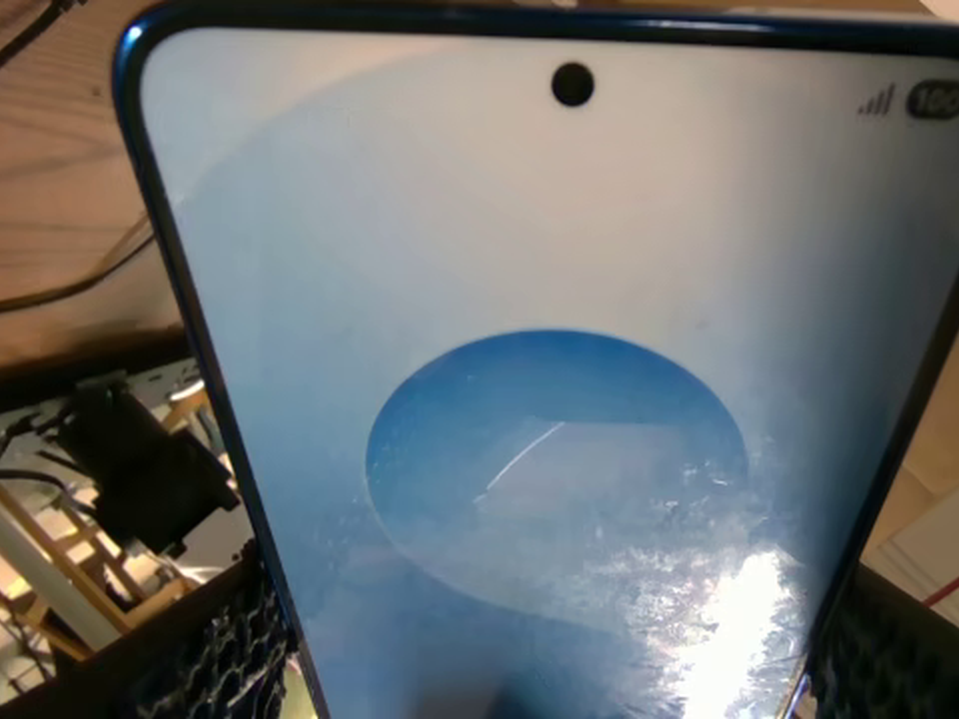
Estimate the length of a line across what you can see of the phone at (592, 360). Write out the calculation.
Physical size ~ 8.4 cm
Edge pixels: (200, 360), (942, 360)
Size in pixels = 942 - 200 = 742 px
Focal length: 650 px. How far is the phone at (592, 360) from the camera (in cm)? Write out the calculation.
Distance = focal length * physical size / size in pixels = 650 * 8.4 / 742 = 7.4 cm
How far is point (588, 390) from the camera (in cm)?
7.6
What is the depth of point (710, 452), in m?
0.08
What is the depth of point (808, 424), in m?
0.08
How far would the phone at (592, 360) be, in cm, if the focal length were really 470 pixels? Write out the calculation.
Distance = focal length * physical size / size in pixels = 470 * 8.4 / 742 = 5.3 cm
